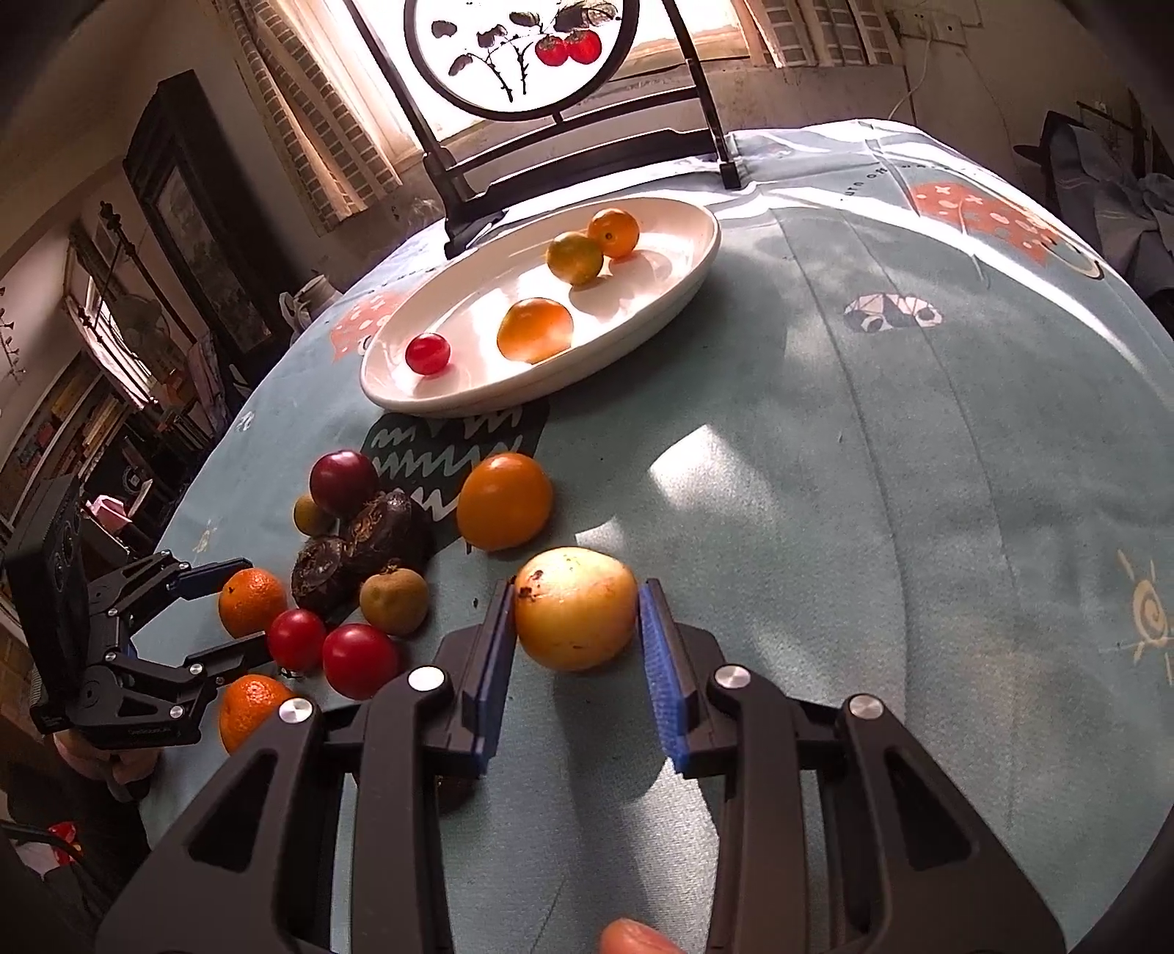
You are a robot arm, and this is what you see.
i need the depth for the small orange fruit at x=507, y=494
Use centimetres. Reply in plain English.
Looks like 16.1 centimetres.

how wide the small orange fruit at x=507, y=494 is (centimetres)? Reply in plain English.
Close to 3.6 centimetres.

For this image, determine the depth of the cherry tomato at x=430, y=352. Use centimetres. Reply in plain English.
It's 27.1 centimetres away.

